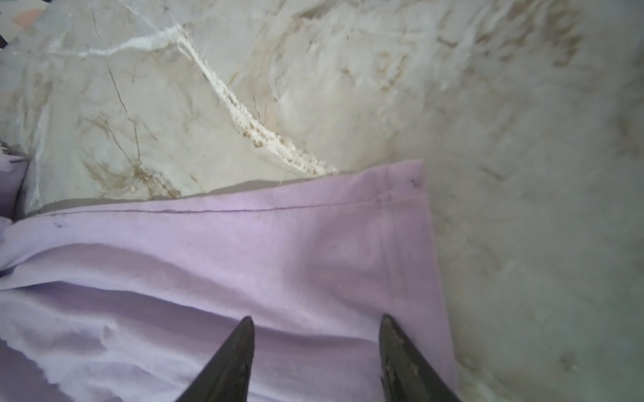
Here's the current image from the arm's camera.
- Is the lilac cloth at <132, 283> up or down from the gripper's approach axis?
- down
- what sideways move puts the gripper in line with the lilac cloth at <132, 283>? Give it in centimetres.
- 12.6 cm left
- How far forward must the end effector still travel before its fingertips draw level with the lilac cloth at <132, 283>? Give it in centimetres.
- 5.4 cm
